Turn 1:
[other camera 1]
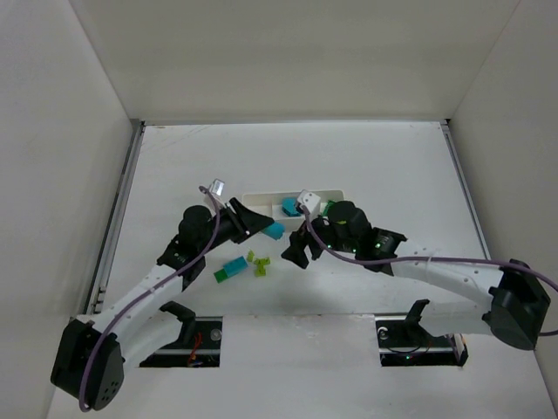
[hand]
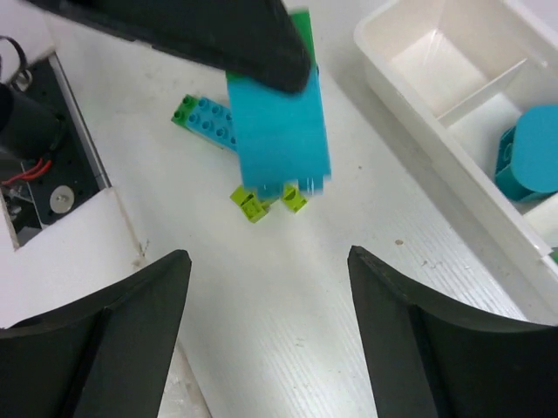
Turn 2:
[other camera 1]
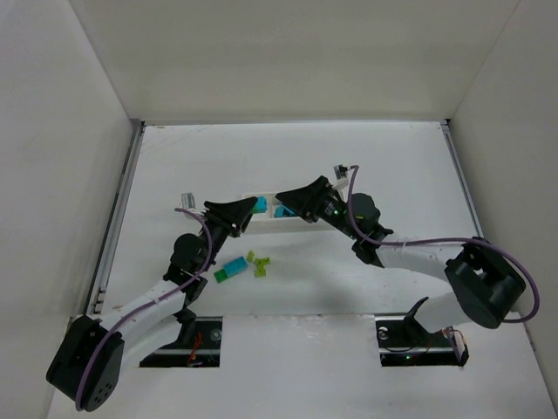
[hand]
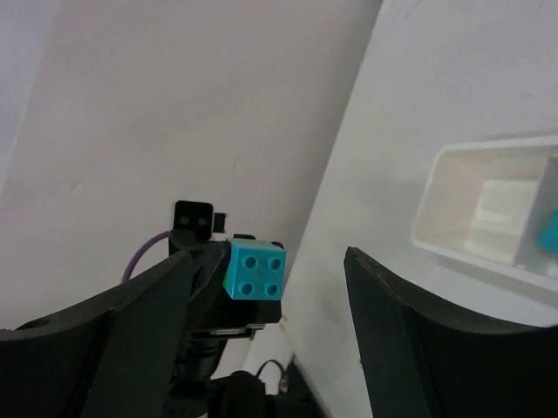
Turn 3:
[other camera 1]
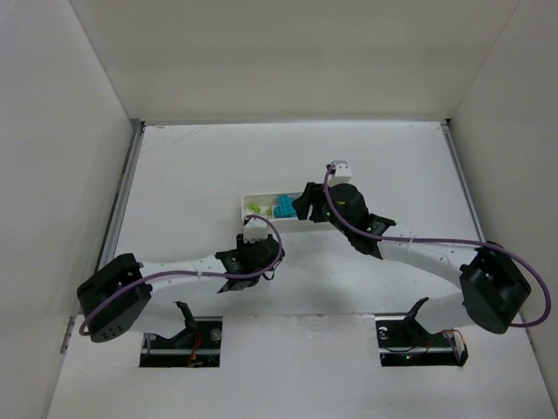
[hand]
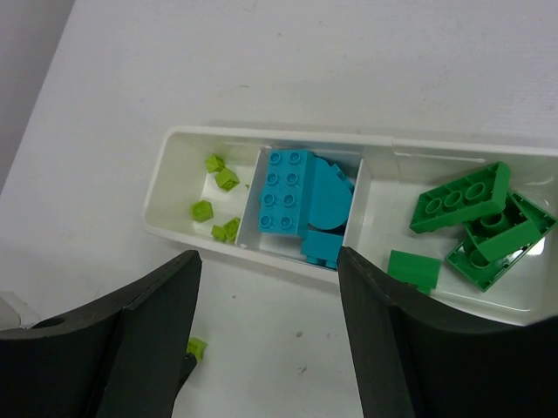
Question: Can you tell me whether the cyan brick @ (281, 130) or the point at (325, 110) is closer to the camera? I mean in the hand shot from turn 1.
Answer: the cyan brick @ (281, 130)

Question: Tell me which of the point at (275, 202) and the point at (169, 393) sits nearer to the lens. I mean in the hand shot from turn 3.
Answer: the point at (169, 393)

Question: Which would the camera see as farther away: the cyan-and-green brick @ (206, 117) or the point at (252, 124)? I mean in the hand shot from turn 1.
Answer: the cyan-and-green brick @ (206, 117)

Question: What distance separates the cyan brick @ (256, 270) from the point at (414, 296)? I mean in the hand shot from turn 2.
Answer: 12.7 cm

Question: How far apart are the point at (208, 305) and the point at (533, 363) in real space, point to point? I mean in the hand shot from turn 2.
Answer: 24.4 cm

